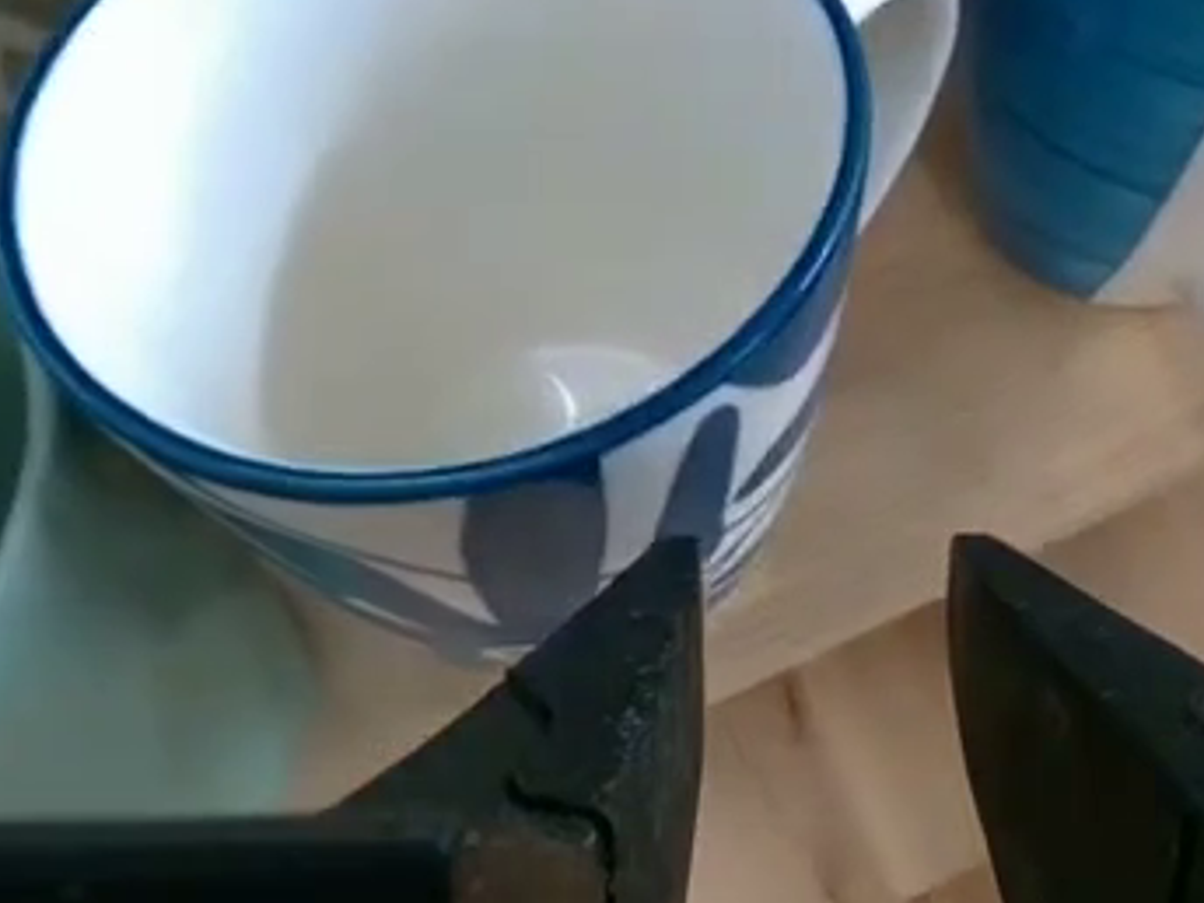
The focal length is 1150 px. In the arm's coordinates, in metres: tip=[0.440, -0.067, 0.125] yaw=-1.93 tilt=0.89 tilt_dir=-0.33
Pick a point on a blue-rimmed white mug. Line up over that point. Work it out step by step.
Blue-rimmed white mug: at (432, 218)
Spot straight below the gripper: (804, 827)
Error right in the image ~ -0.051 m
Error up in the image ~ 0.058 m
Image right, in the arm's axes = (cos(yaw), sin(yaw)) = (cos(-1.93), sin(-1.93)) = (-0.352, -0.936)
Image up, in the arm's axes = (-sin(yaw), cos(yaw)) = (0.936, -0.352)
Move = error right * image right + error up * image up = -0.051 * (-0.352, -0.936) + 0.058 * (0.936, -0.352) = (0.072, 0.027) m
New position = tip + move = (0.440, -0.067) + (0.072, 0.027) = (0.512, -0.040) m
Distance to move = sqrt(0.072**2 + 0.027**2) = 0.077 m
Lined up before moving (within 0.02 m)? 0.077 >= 0.02, so no
